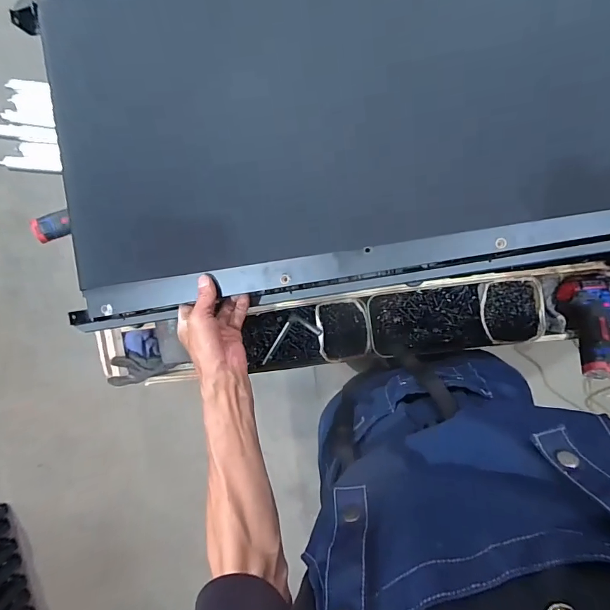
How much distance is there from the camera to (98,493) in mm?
1550

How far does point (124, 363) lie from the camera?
0.907 metres

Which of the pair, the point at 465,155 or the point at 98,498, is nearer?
the point at 465,155

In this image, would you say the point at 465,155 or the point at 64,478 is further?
the point at 64,478

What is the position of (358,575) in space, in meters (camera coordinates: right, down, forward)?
(0.035, 0.178, 0.262)

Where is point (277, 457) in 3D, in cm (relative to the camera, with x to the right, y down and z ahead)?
(-9.6, 54.0, 141.5)

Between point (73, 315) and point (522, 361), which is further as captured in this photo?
point (522, 361)

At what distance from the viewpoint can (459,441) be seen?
0.371m

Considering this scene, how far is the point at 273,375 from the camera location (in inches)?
56.78

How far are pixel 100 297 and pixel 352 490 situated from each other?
424mm

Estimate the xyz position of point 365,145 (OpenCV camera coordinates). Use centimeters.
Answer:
(8.1, -21.3, 53.3)

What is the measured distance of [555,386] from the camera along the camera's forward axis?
1.272 metres

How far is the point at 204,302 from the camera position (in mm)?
488

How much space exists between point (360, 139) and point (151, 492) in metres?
1.699

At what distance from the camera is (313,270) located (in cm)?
49.5

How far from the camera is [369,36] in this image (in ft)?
1.584

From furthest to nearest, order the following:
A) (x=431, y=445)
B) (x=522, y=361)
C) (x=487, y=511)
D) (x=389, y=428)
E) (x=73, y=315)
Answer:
1. (x=522, y=361)
2. (x=73, y=315)
3. (x=389, y=428)
4. (x=431, y=445)
5. (x=487, y=511)

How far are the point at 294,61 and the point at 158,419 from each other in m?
1.523

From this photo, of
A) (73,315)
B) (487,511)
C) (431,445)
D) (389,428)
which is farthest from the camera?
(73,315)

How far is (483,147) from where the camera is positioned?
19.15 inches

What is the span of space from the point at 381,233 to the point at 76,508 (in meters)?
1.684

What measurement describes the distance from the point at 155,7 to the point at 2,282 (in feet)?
5.223

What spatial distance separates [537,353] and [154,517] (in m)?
1.625
